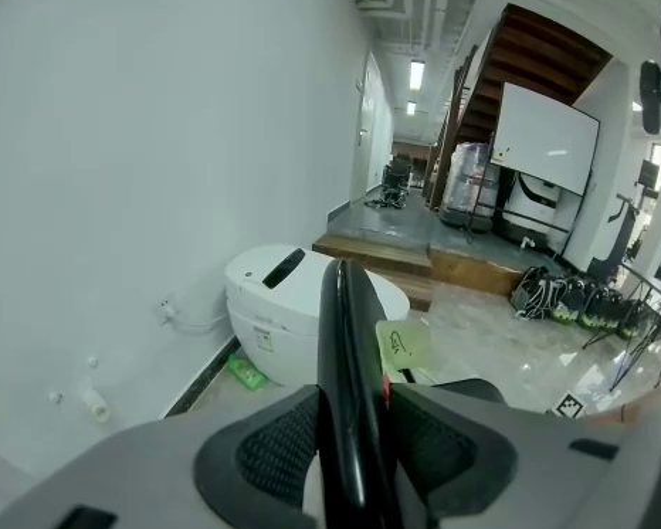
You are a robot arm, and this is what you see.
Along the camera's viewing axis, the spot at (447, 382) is 89.9 cm out.
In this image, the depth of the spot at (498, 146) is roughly 168.3 cm.
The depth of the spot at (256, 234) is 109.7 cm.
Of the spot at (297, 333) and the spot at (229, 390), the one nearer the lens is the spot at (297, 333).
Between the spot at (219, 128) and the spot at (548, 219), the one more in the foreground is the spot at (219, 128).
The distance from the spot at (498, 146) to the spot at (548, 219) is 124.1 cm.
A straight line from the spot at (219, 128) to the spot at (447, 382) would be 151.8 cm long.
